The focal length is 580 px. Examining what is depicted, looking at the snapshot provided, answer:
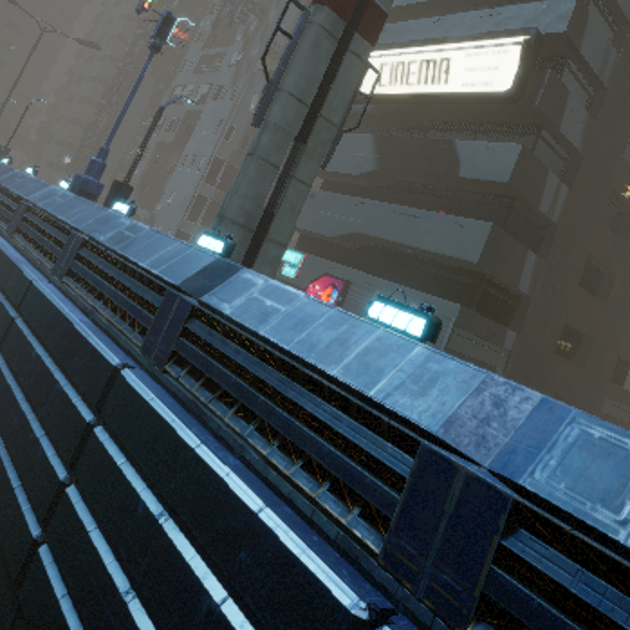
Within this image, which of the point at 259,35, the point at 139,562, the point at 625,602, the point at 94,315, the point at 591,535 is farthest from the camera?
the point at 259,35

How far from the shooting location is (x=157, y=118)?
66.2 ft

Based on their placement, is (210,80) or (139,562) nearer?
(139,562)

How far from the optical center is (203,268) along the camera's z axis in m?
10.5

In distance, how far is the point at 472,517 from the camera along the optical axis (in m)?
5.20

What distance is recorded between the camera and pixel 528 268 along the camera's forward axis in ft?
69.2

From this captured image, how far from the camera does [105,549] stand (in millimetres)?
8477

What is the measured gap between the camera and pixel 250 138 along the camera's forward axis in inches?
1691

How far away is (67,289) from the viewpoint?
13.6m

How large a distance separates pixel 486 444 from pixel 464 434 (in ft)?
0.71

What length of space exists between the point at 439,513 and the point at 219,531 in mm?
2611

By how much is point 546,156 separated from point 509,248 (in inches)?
164

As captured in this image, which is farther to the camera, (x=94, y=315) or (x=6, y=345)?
(x=6, y=345)

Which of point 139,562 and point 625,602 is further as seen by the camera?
point 139,562

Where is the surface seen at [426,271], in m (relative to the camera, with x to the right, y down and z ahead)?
(4.42, -1.81, 22.39)

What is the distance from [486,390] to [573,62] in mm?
19512

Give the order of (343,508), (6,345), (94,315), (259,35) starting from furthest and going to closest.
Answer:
1. (259,35)
2. (6,345)
3. (94,315)
4. (343,508)

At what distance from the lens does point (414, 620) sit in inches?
211

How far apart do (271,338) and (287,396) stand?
98 centimetres

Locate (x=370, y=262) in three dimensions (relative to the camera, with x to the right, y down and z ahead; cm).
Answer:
(246, -239, 2474)

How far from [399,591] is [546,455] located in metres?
1.76

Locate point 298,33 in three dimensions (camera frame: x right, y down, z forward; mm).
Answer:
(-420, -7329, 14021)

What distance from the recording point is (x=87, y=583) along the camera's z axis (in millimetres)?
8439
